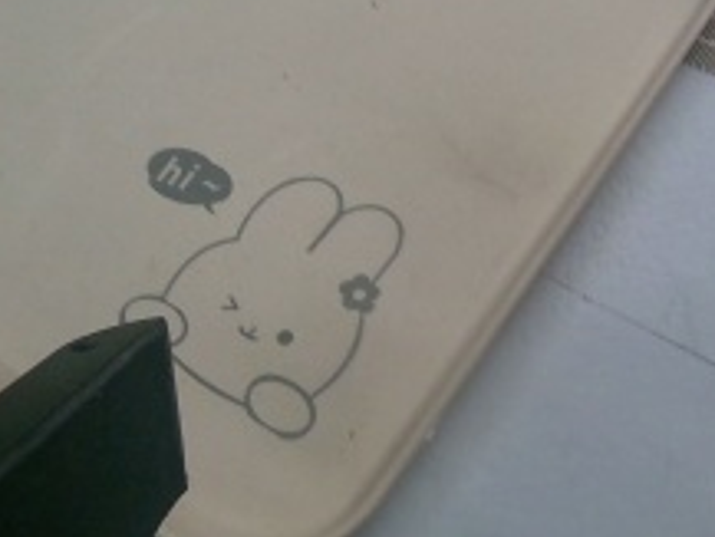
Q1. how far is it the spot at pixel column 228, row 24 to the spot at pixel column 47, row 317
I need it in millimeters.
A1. 124 mm

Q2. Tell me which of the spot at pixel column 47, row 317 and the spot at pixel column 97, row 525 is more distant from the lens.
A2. the spot at pixel column 47, row 317

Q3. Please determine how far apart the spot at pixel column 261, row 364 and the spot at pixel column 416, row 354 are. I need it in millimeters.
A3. 42 mm

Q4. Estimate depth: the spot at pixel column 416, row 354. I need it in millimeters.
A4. 193 mm

